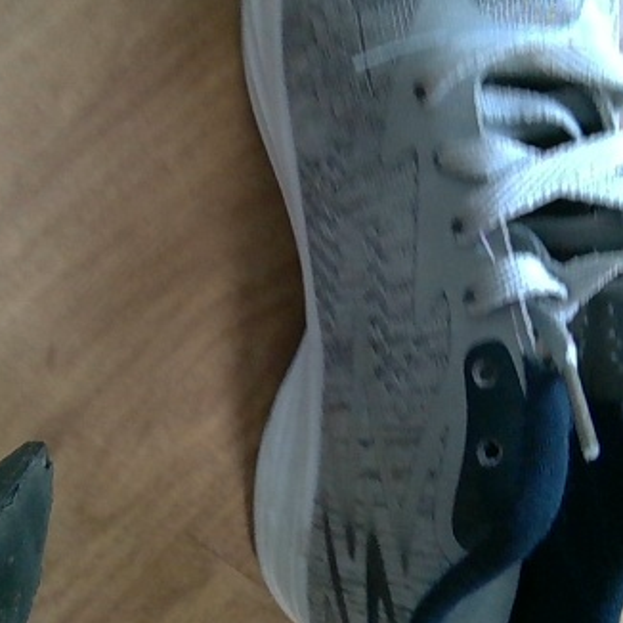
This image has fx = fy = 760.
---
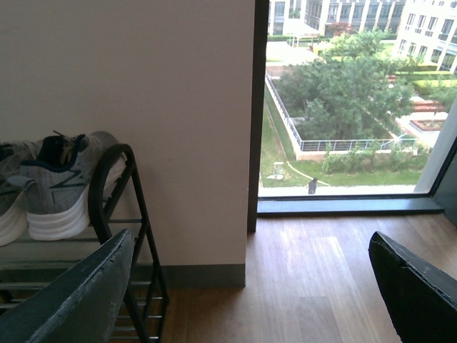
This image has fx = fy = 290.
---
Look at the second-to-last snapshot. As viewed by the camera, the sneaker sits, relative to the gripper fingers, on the right.
